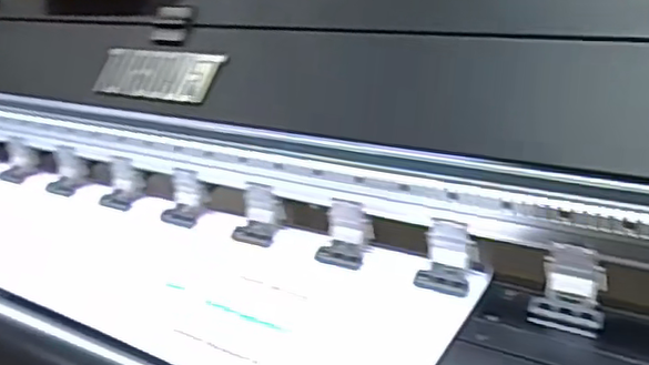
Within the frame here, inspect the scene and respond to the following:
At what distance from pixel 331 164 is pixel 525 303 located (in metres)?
0.274

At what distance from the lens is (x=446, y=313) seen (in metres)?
0.766

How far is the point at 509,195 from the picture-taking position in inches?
30.04

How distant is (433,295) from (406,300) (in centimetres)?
3.0

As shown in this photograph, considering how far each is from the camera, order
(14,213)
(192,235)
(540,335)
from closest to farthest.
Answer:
(540,335) → (192,235) → (14,213)

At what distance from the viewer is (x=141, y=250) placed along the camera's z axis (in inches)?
38.63

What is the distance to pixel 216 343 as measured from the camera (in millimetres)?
764

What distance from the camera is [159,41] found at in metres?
0.662

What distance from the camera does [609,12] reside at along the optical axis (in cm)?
60.1

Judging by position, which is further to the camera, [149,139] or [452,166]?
[149,139]

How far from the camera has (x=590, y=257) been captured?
2.408 ft

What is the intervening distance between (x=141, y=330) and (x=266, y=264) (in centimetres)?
18.4

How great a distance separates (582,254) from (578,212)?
4.4cm

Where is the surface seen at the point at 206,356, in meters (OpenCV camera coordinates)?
(-0.124, 0.183, 0.743)

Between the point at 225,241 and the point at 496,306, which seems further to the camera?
the point at 225,241

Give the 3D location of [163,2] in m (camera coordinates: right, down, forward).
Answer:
(-0.159, -0.178, 0.681)

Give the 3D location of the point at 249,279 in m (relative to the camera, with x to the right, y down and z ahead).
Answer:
(-0.094, 0.119, 0.874)

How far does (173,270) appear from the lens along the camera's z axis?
3.022 ft

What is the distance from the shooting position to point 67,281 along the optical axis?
928 mm

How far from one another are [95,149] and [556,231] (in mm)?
748

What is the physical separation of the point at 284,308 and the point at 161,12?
35.9cm

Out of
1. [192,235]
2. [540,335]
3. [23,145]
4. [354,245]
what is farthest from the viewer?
[23,145]

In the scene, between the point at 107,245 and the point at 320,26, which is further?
the point at 107,245
